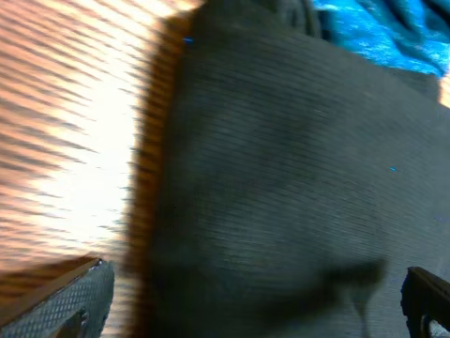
So is the blue cloth seen at (400, 32) left of the fingers, or right of them? Tell me briefly.
Answer: From what I can see, right.
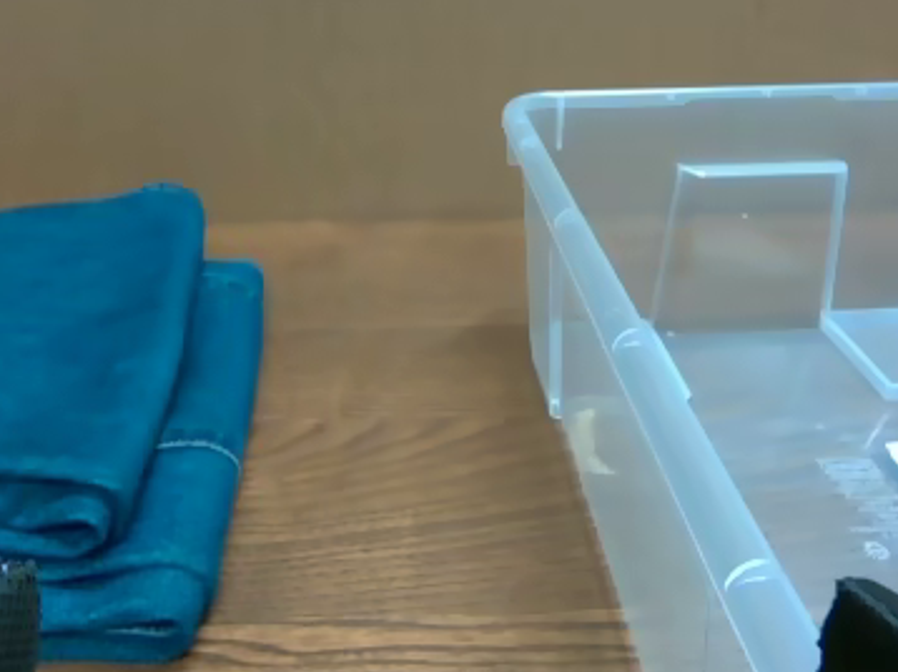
So is the container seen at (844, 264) left of the fingers, or right of them? Tell me briefly.
Answer: From what I can see, right.
